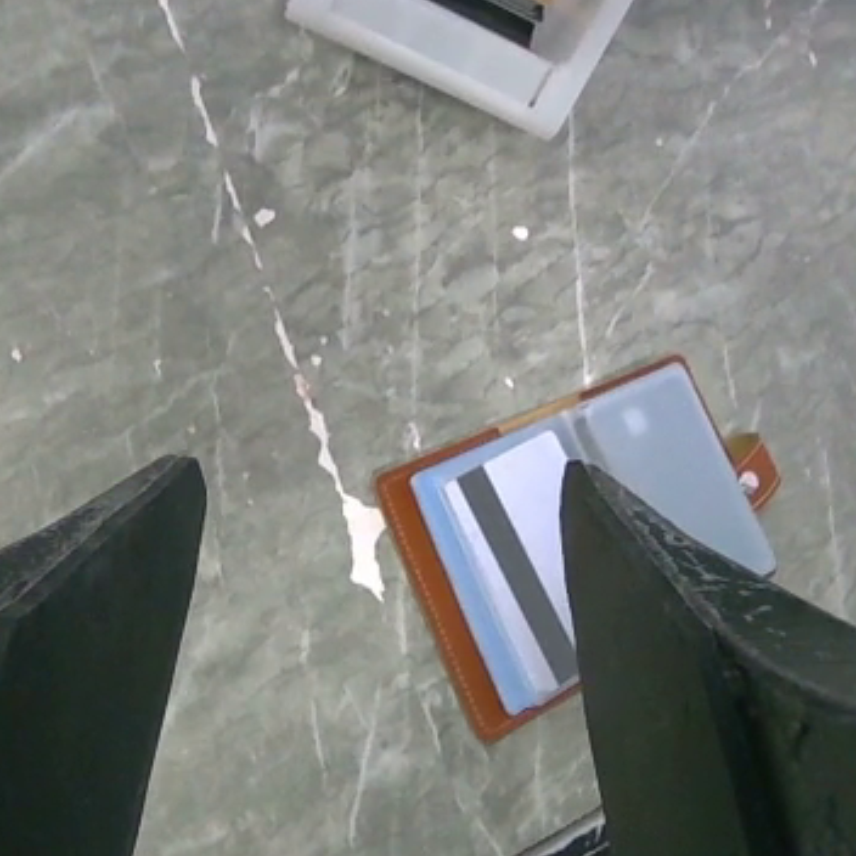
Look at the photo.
The white plastic box @ column 341, row 1 is positioned to the gripper's left.
The along-axis distance from the fingertips to the white plastic box @ column 341, row 1 works out to 26.3 centimeters.
